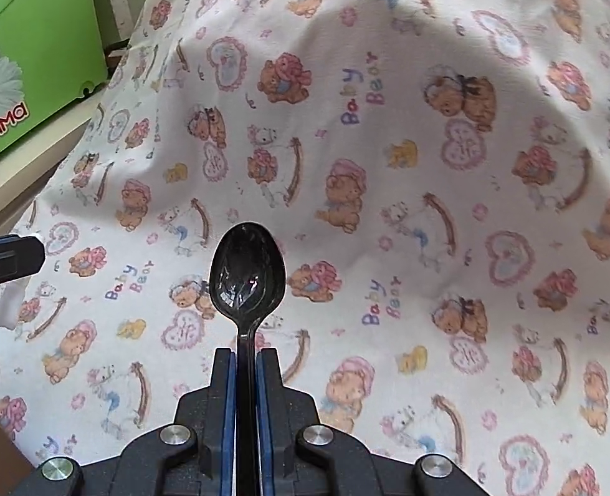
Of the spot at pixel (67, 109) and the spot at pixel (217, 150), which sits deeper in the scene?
The spot at pixel (67, 109)
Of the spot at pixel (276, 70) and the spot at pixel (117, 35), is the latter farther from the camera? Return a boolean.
True
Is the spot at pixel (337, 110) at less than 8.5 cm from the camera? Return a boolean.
False
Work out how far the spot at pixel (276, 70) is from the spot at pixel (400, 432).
20.3 cm
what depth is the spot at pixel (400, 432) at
17.0 cm
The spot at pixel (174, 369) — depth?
19.5 cm
